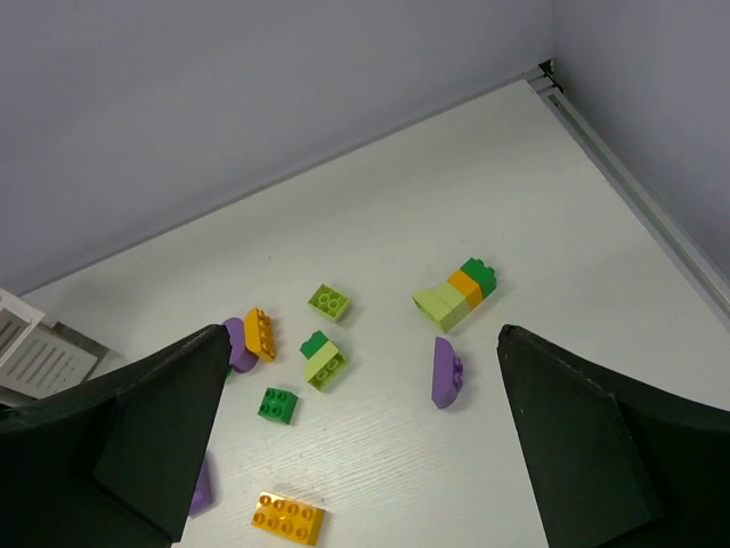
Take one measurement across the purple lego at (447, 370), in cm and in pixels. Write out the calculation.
Real size ≈ 6.0 cm
Endpoints: (445, 407), (449, 343)
Size in the image = √((449 − 445)² + (407 − 343)²) = 64 px
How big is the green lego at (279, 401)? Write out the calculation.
Real size ≈ 3.3 cm
Endpoints: (273, 421), (283, 390)
Size in the image = √((283 − 273)² + (421 − 390)²) = 33 px
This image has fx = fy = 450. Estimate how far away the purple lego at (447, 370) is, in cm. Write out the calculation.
Depth = focal length × real size / size in the image = 450 × 6.0 / 64 = 42.2 cm
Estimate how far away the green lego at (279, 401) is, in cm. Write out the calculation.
Depth = focal length × real size / size in the image = 450 × 3.3 / 33 = 45.0 cm
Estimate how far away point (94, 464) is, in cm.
7.7
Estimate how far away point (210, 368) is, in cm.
13.3
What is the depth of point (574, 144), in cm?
55.2
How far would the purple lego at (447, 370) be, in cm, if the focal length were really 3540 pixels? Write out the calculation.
Depth = focal length × real size / size in the image = 3540 × 6.0 / 64 = 331.9 cm
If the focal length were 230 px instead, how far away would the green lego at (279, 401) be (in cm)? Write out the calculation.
Depth = focal length × real size / size in the image = 230 × 3.3 / 33 = 23.0 cm
